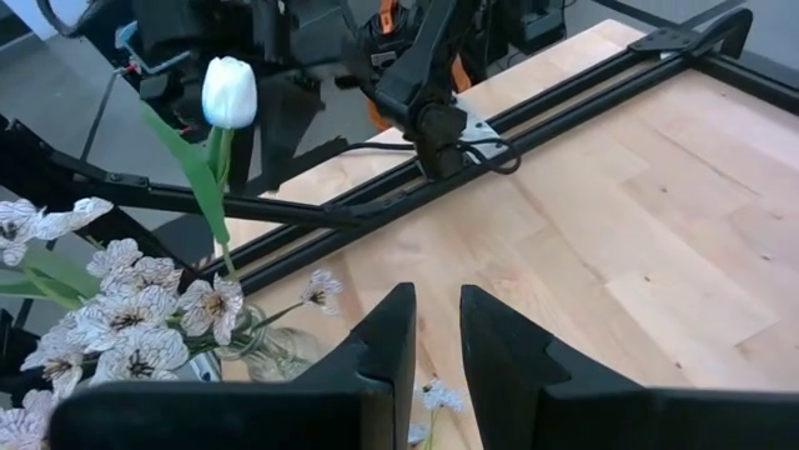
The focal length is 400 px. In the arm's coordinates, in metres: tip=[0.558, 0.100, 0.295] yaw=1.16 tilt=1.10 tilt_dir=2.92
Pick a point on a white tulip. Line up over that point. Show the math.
White tulip: at (229, 85)
Where the gripper would land: below the image
Offset right in the image ~ -0.113 m
Offset up in the image ~ 0.157 m
Image right, in the arm's axes = (cos(yaw), sin(yaw)) = (cos(1.16), sin(1.16)) = (0.399, 0.917)
Image up, in the arm's axes = (-sin(yaw), cos(yaw)) = (-0.917, 0.399)
Move = offset right * image right + offset up * image up = -0.113 * (0.399, 0.917) + 0.157 * (-0.917, 0.399) = (-0.189, -0.041) m
Goal = tip + move = (0.558, 0.100) + (-0.189, -0.041) = (0.369, 0.059) m
Distance to move = sqrt((-0.189)**2 + (-0.041)**2) = 0.193 m
Lined up before the move (within 0.02 m)? 0.193 >= 0.02, so no
